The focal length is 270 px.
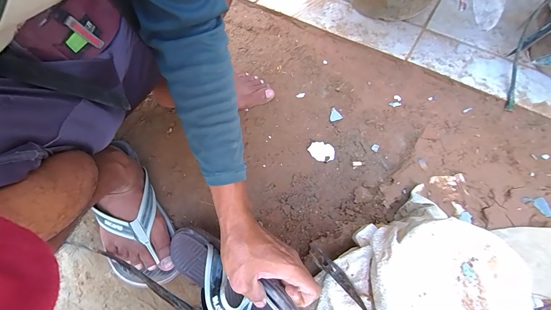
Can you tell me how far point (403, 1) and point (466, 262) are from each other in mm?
510

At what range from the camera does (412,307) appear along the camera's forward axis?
266 mm

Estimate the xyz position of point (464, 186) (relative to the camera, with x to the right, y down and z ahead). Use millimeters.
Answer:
(347, 58, 490)

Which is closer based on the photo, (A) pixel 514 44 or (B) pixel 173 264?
(B) pixel 173 264

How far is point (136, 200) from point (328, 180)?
344mm

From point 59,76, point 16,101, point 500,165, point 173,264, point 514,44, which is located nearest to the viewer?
point 16,101

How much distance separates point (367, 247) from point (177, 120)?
0.440 m

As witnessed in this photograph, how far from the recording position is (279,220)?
48.5 cm

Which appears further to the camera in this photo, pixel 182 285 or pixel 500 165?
pixel 500 165

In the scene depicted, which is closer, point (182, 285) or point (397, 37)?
point (182, 285)

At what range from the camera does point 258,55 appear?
2.123 feet

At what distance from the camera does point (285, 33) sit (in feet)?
2.165

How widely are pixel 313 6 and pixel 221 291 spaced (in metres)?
0.650

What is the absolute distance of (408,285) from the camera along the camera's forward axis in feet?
0.897

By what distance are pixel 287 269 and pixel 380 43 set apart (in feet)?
1.740

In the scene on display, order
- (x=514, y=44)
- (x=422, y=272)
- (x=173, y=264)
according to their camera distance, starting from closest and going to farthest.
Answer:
(x=422, y=272)
(x=173, y=264)
(x=514, y=44)

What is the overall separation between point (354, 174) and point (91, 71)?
1.481 feet

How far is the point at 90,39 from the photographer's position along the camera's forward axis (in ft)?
0.934

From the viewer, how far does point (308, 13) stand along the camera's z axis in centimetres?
65.5

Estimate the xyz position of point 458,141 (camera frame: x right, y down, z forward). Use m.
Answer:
(0.357, -0.026, 0.523)

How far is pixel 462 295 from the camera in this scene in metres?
0.286

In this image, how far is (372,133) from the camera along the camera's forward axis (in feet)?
1.839

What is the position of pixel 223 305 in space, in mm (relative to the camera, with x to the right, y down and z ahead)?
(-60, 173, 308)
